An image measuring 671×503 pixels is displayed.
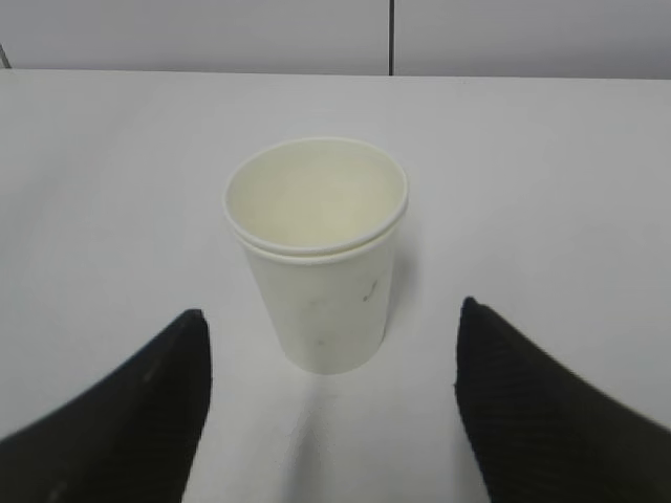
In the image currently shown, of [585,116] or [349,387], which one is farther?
[585,116]

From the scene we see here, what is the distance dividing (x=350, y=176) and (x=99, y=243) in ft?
0.598

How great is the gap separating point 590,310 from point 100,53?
1.663ft

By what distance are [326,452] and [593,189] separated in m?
0.237

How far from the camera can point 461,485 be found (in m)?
0.201

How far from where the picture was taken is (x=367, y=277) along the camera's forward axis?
0.201m

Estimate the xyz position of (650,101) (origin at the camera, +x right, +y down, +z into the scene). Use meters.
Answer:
(0.246, -0.104, 0.408)

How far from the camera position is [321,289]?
0.195m

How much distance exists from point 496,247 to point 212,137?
0.236 meters

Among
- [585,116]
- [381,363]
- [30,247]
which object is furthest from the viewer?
[585,116]

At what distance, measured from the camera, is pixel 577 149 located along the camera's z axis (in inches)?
14.38

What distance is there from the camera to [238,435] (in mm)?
222

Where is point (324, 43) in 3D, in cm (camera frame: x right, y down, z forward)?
(-1.3, -17.6, 48.0)

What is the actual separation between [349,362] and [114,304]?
137mm

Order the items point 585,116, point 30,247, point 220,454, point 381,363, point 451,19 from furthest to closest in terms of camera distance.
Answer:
1. point 451,19
2. point 585,116
3. point 30,247
4. point 381,363
5. point 220,454

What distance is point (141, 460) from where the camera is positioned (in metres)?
0.080

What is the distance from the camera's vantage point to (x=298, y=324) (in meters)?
0.216

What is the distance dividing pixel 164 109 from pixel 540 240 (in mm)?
326

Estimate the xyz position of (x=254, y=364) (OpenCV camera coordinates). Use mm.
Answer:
(-40, 63, 249)

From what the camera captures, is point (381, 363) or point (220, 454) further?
point (381, 363)

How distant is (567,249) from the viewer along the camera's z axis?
0.957 feet

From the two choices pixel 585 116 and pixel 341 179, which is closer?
pixel 341 179

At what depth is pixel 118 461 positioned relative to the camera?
0.239 feet
